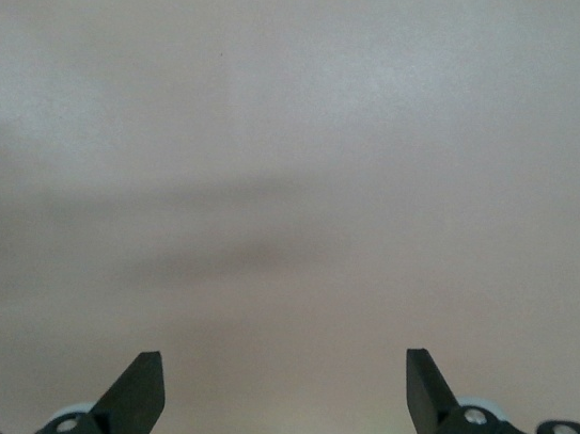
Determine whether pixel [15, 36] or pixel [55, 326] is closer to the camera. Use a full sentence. Between pixel [15, 36] and pixel [55, 326], the lens is nearest to pixel [15, 36].
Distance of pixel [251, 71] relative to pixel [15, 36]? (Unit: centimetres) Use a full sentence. In the real scene, pixel [15, 36] and pixel [251, 71] are separated by 33 cm, point to point.
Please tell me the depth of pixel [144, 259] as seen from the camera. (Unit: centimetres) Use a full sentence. The camera is separated from pixel [144, 259] by 65 cm.
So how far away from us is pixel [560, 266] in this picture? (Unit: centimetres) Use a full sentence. The camera's distance to pixel [560, 266] comes out to 61 cm.
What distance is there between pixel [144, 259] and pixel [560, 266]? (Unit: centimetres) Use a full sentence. The straight-line distance between pixel [144, 259] and pixel [560, 266] is 64 cm.
